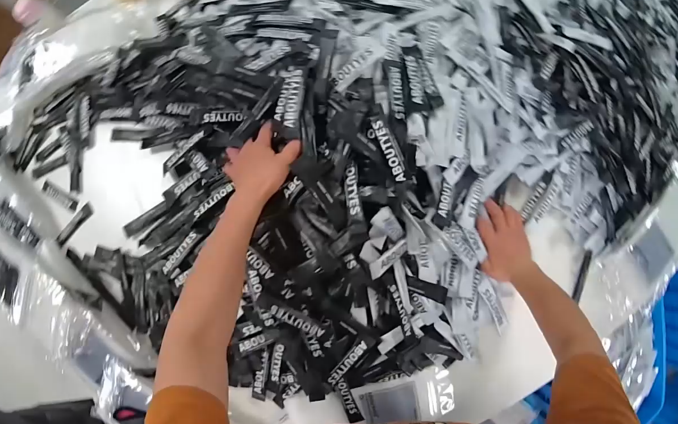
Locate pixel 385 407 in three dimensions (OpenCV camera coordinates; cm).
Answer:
(8.1, 32.5, 51.4)

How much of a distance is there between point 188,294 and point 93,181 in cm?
41.0

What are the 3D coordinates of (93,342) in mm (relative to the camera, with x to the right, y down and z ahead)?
(-414, 215, 452)

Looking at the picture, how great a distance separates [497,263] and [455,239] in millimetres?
96

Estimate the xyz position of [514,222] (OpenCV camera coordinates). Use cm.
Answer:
(29.4, 1.3, 53.2)

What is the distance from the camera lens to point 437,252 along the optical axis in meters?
0.506

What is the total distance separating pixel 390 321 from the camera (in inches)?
20.29

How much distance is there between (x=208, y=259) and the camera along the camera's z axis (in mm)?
362

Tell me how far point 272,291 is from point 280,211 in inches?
4.45

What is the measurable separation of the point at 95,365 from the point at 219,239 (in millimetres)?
371

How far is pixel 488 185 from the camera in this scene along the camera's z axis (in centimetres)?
53.9

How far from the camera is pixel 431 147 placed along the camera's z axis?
0.478 meters

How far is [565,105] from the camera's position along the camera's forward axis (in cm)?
53.6

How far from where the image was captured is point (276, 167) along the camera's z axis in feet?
1.468

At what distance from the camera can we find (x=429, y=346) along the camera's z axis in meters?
0.518

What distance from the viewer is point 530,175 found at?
0.549m

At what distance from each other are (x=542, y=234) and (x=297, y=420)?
0.550 m
